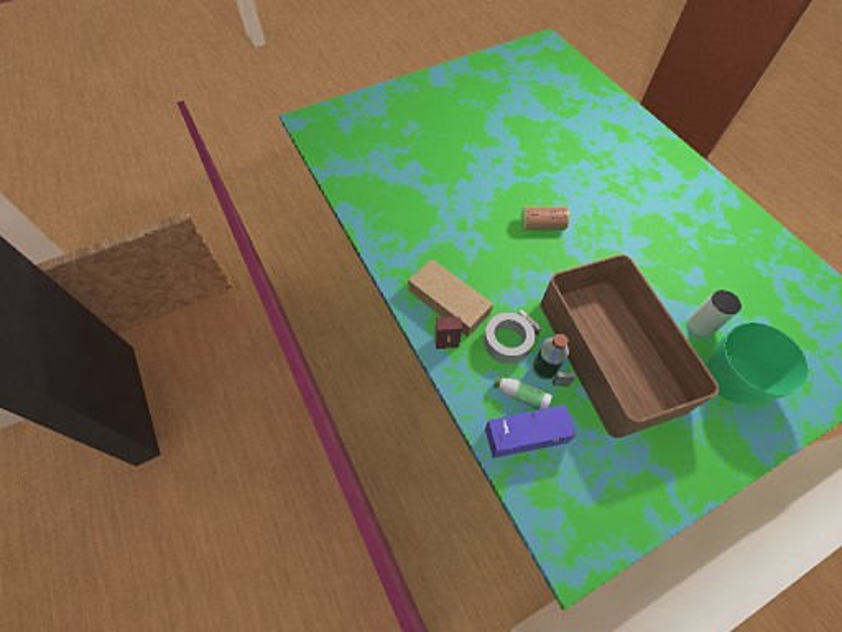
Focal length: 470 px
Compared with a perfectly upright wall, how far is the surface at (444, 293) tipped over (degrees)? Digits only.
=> 89
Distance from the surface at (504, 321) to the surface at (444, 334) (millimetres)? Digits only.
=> 160
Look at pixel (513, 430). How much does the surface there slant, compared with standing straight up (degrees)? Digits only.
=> 90
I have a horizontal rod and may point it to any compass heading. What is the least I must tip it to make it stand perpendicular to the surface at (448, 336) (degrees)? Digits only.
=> 2
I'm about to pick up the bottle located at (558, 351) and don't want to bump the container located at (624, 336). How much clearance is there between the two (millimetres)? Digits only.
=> 35
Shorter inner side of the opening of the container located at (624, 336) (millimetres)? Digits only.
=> 204
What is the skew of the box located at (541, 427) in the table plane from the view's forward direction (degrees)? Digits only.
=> 79
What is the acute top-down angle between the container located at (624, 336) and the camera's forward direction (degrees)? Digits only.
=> 19
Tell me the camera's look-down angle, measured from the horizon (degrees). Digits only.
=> 60
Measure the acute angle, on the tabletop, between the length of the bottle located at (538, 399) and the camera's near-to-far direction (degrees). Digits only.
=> 64
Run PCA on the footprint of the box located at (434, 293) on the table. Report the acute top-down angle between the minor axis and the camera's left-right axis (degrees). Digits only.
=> 48
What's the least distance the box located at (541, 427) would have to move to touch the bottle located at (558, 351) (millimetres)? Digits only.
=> 86
